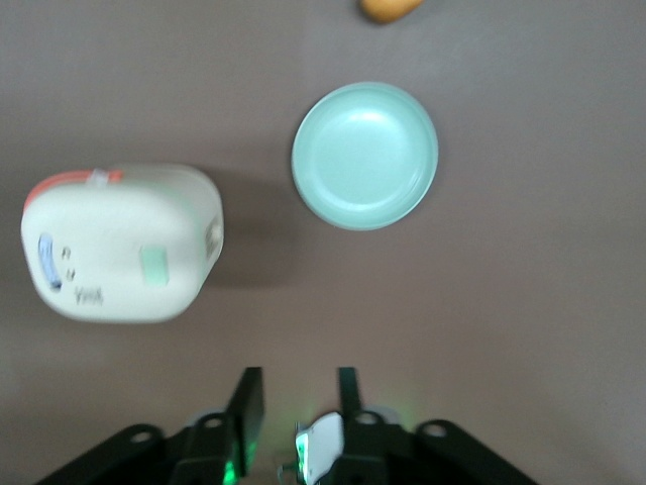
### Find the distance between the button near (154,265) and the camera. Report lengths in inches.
around 16.6 in

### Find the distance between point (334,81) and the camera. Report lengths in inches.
around 20.7 in

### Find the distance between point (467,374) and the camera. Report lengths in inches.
around 27.5 in

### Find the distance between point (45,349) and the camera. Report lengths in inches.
around 26.8 in

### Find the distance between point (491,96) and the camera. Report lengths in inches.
around 20.9 in

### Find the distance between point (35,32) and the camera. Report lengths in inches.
around 19.9 in

